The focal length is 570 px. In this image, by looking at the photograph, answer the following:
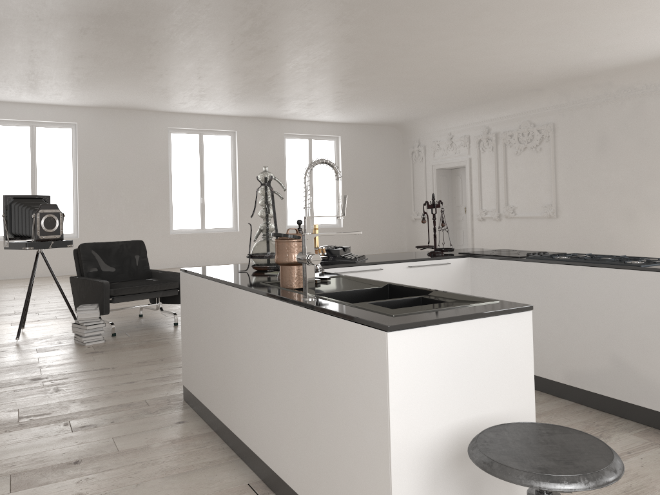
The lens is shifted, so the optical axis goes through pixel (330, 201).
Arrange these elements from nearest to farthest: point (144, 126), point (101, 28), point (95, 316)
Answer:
point (95, 316), point (101, 28), point (144, 126)

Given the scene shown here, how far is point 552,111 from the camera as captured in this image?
41.5 feet

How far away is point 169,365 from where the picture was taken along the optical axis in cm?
476

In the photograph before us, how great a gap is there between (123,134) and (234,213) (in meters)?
3.36

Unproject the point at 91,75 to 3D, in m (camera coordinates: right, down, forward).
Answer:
(-4.26, -2.27, 10.20)

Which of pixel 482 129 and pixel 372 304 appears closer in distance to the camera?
pixel 372 304

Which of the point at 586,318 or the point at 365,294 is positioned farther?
the point at 586,318

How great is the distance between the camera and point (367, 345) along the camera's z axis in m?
1.83

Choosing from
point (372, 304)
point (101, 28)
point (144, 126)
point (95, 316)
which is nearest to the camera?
point (372, 304)

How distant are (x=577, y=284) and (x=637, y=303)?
39 centimetres

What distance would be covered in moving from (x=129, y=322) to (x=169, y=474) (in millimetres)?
4341

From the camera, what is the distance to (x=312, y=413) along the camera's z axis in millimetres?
2176

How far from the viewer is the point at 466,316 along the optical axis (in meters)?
1.88

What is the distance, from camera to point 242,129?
14942 millimetres

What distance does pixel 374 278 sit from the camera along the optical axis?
396 centimetres

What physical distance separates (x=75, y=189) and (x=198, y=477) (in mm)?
11707

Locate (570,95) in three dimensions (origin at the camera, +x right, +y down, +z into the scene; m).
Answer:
(5.14, -2.28, 12.16)

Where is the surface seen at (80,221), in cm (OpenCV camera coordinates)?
(-568, 44, 1297)

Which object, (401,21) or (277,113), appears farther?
(277,113)

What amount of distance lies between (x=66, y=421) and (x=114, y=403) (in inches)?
14.6

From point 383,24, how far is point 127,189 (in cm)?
819

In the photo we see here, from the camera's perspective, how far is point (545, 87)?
481 inches

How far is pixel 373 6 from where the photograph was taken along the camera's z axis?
7.15 meters
